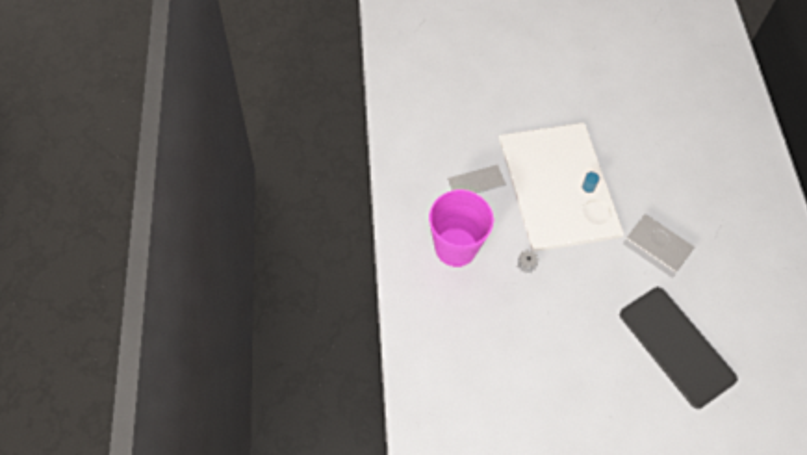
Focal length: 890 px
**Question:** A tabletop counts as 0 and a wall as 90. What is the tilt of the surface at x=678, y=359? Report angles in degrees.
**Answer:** ~0°

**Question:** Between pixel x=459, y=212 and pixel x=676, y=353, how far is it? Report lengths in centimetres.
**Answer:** ~33 cm

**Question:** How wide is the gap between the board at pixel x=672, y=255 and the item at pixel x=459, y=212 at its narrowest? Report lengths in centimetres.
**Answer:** ~20 cm

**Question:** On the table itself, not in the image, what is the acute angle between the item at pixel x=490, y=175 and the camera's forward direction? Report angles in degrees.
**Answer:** ~68°

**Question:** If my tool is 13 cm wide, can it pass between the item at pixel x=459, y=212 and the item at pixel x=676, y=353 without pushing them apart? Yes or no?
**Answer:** Yes

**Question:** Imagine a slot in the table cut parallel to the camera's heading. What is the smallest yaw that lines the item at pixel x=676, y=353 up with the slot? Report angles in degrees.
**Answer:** ~36°

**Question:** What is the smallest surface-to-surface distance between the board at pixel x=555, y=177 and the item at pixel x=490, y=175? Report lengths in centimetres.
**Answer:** ~1 cm

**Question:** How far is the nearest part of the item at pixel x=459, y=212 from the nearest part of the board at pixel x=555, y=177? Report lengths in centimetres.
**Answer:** ~7 cm

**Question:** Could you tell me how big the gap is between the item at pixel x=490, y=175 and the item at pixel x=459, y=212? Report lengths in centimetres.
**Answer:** ~4 cm

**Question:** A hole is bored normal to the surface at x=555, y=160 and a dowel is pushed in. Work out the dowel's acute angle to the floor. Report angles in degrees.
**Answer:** ~90°

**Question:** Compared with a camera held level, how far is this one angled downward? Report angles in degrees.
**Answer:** ~63°

